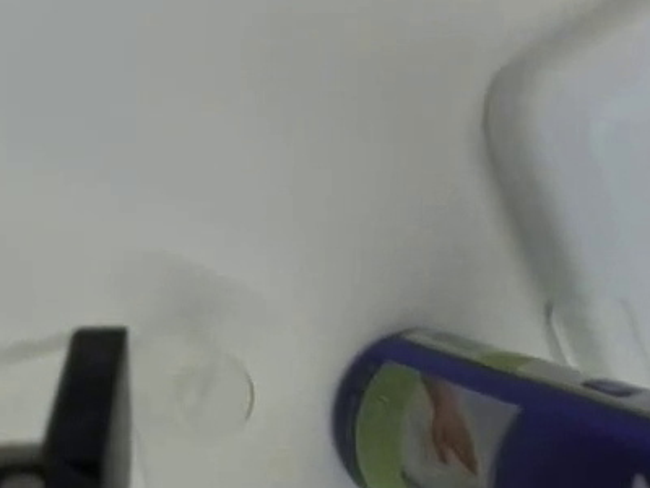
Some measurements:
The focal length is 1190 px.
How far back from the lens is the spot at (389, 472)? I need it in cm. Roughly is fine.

31 cm

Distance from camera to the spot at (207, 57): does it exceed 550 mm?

No

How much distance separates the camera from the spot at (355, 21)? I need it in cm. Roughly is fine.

32 cm

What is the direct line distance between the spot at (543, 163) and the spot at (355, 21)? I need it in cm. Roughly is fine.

7 cm

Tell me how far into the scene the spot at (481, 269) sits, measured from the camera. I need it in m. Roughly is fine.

0.35 m

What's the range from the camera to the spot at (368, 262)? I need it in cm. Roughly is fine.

33 cm

